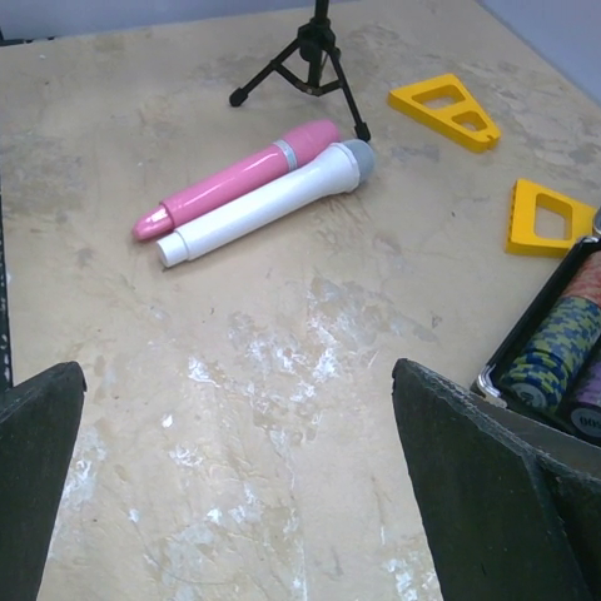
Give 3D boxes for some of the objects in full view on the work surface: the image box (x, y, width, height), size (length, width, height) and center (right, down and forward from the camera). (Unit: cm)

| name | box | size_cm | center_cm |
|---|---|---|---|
| white microphone | [158, 139, 216, 129] | [22.5, 3.6, 4.6] | [-2.9, -8.8, 50.7] |
| pink microphone | [133, 120, 208, 122] | [22.7, 3.1, 4.1] | [-5.6, -11.0, 52.3] |

